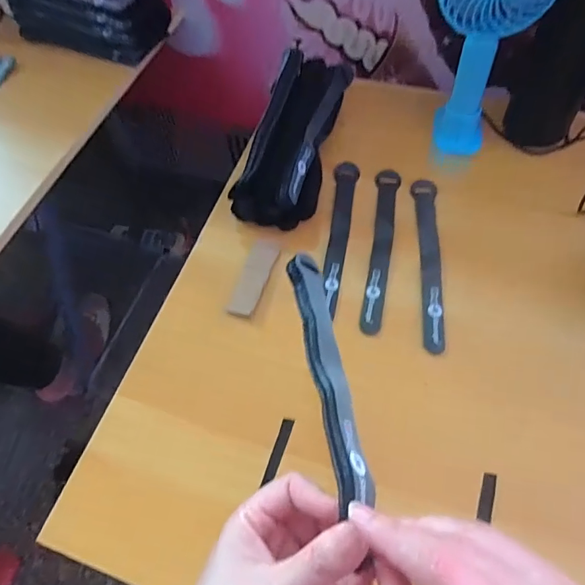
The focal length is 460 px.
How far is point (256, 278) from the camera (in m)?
0.457
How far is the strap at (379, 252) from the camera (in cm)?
46.0
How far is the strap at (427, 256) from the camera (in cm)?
44.9
